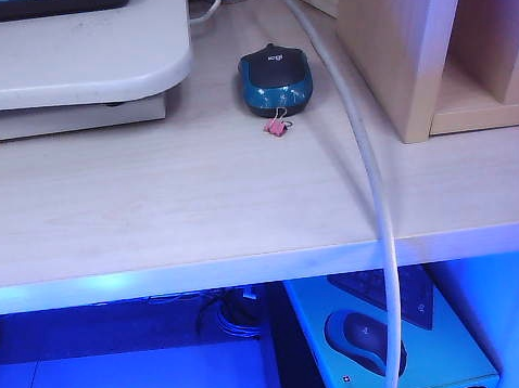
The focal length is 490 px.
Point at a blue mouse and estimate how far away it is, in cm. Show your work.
Position in the image: (277, 79)
Edges: (239, 83), (311, 77)
Apparent span = sqrt((311 - 239)^2 + (83 - 77)^2) = 72 px
True span ≈ 5.8 cm
Distance from the camera = focal length * true span / apparent span = 490 * 5.8 / 72 = 39.5 cm
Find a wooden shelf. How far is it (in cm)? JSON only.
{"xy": [410, 35], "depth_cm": 31.4}
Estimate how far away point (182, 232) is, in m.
0.309
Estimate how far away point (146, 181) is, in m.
0.352
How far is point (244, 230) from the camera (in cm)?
30.3
